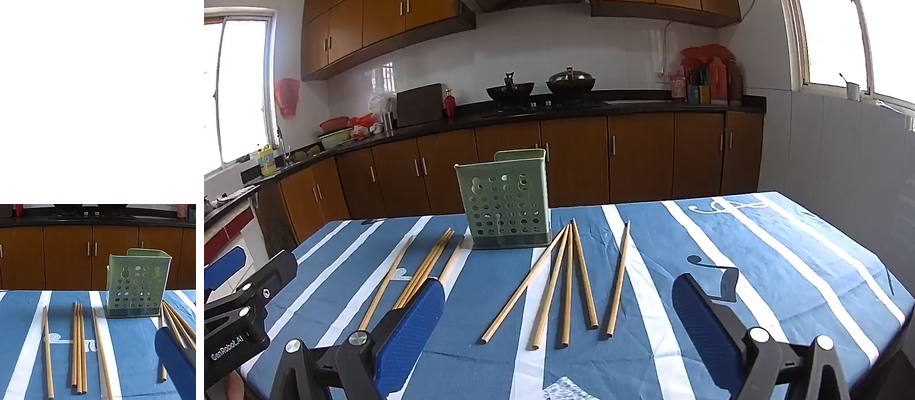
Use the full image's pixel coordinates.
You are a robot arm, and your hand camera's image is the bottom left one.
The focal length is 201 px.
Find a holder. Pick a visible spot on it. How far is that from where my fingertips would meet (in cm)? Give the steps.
Where the fingertips would meet: pixel (72, 327), depth ≈ 13.1 cm
Holder: pixel (135, 287), depth ≈ 39.5 cm
Forward = object depth − fingertip depth = 39.5 − 13.1 = 26.4 cm
Right of the fingertips ≈ 12.9 cm
Down from the fingertips ≈ -0.9 cm
Straight-line distance = √(forward² + right² + down²) = √(26.4² + 12.9² + (-0.9)²) = 29.4 cm
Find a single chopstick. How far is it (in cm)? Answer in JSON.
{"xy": [47, 354], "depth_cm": 30.5}
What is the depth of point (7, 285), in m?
1.609
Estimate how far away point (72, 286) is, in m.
1.611
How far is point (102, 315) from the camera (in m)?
0.428
